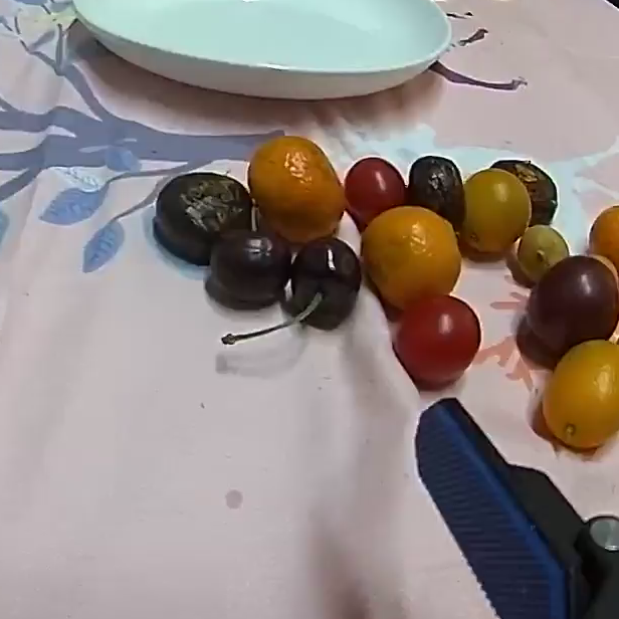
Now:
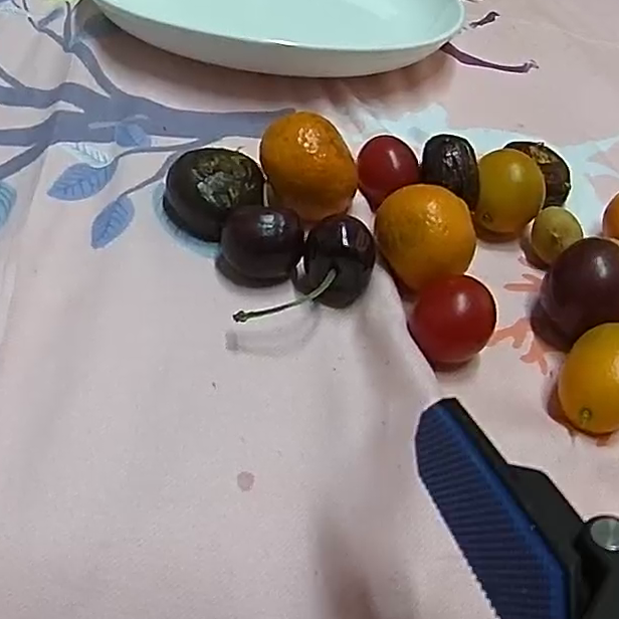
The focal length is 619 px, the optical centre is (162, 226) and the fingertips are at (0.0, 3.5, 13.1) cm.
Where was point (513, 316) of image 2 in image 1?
[498, 334]
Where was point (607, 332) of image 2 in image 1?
[592, 348]
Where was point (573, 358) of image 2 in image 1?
[558, 374]
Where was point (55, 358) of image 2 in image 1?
[47, 380]
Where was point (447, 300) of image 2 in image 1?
[432, 320]
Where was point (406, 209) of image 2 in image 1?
[391, 231]
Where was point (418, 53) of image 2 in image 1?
[406, 73]
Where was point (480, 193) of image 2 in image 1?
[466, 213]
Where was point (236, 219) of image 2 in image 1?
[224, 243]
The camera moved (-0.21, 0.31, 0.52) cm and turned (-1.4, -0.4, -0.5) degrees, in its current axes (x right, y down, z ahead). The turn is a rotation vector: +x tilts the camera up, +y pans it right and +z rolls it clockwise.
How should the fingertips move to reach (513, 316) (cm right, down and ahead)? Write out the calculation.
Same point in image 1: (498, 334)
Lens distortion: too large to triangulate
Estimated depth ≈ 21.3 cm
Right of the camera ≈ 13.8 cm
Down from the camera ≈ 3.5 cm
Offset = (right, down, depth) - fingertips = (13.8, 3.5, 21.3) - (0.0, 3.5, 13.1) = (13.8, 0.0, 8.2) cm
Between the fingers? no
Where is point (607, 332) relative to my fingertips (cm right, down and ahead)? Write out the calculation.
Same point in image 1: (592, 348)
Lens distortion: too large to triangulate
Estimated depth ≈ 17.0 cm
Right of the camera ≈ 15.3 cm
Down from the camera ≈ 3.6 cm
Offset = (right, down, depth) - fingertips = (15.3, 3.6, 17.0) - (0.0, 3.5, 13.1) = (15.3, 0.1, 3.9) cm
Between the fingers? no
